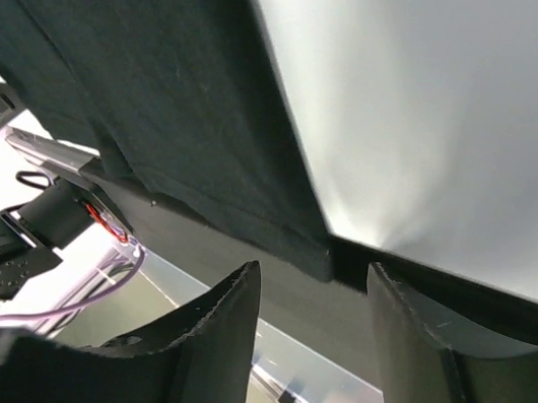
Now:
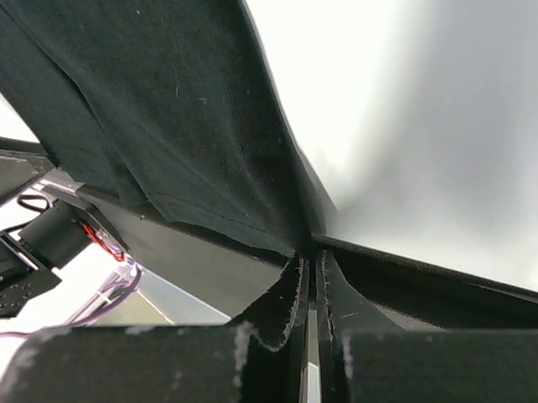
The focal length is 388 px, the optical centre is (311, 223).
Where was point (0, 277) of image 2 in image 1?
out of view
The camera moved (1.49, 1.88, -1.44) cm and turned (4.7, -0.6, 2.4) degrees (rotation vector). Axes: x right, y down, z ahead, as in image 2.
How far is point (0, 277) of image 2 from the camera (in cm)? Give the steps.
In image 1: out of view, so can't triangulate
Depth by eye ≈ 41.5 cm
